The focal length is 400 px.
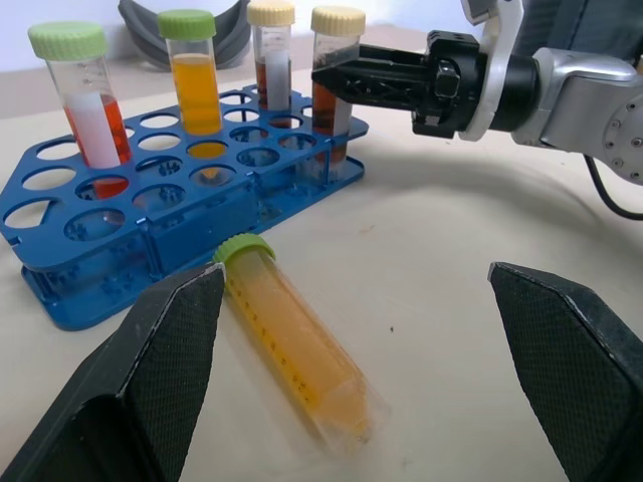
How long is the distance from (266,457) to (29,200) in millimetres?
187

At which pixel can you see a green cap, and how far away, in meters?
(241, 245), 0.211 meters

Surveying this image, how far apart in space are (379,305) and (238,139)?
0.545ft

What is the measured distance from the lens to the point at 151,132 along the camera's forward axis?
28.2 cm

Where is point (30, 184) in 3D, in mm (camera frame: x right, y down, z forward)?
(-204, -41, 274)

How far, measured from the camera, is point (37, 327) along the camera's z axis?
203 mm

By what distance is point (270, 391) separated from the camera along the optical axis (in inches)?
6.88

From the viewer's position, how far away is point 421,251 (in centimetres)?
25.3

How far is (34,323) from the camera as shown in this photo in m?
0.204

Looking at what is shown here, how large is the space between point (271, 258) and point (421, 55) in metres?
0.172

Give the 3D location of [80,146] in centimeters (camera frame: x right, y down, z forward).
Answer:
(-14.7, -5.8, 23.8)

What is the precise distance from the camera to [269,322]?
192mm

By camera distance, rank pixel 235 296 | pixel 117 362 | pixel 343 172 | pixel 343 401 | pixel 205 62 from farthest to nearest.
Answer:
1. pixel 343 172
2. pixel 205 62
3. pixel 235 296
4. pixel 343 401
5. pixel 117 362

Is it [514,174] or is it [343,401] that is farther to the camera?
[514,174]

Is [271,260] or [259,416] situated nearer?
[259,416]

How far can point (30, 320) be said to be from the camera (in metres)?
0.206

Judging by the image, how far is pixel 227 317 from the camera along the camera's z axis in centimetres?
20.9

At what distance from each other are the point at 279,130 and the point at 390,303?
156 mm
